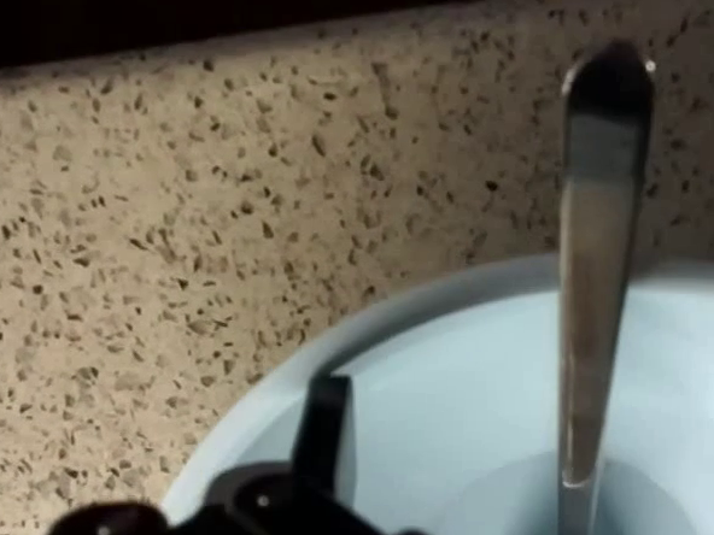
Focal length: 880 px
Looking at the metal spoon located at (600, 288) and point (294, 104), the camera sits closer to the metal spoon located at (600, 288).
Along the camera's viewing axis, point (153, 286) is 24.3cm out.
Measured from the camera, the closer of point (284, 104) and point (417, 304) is point (417, 304).
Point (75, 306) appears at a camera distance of 24.7cm.
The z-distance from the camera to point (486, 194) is 22.6cm.
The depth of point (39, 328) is 25.0cm.
